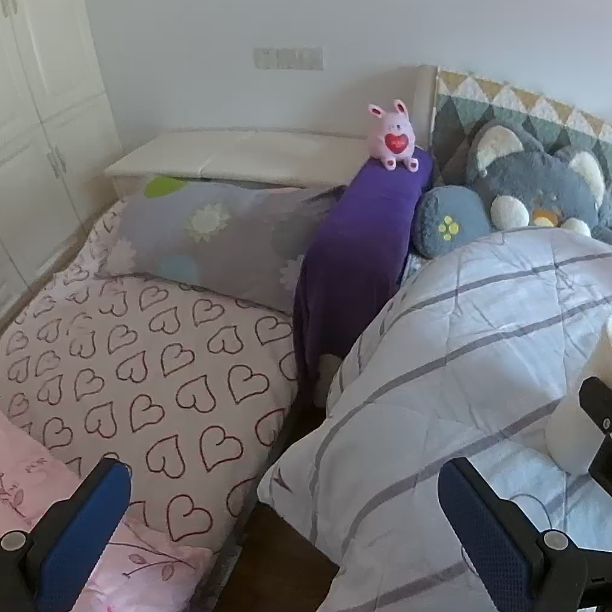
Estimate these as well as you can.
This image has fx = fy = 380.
<question>Is more or less of the white paper cup found on the photo's right half than on its left half?</question>
<answer>More.</answer>
<question>Seen from the camera, is the motion left or right when the hand shifts sideways from where the white paper cup is to where the heart emblem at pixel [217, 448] is?</question>
<answer>Left.</answer>
<question>Someone says the pink rabbit toy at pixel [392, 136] is farther from the camera than the white paper cup. Are they right?</question>
<answer>Yes.</answer>
<question>Would the pink rabbit toy need a longer hook than the white paper cup to pull it in to the camera?</question>
<answer>Yes.</answer>
<question>Sweeping your gaze from the left side of the picture, which of the pink rabbit toy or the heart emblem would you notice later?</question>
<answer>The pink rabbit toy.</answer>
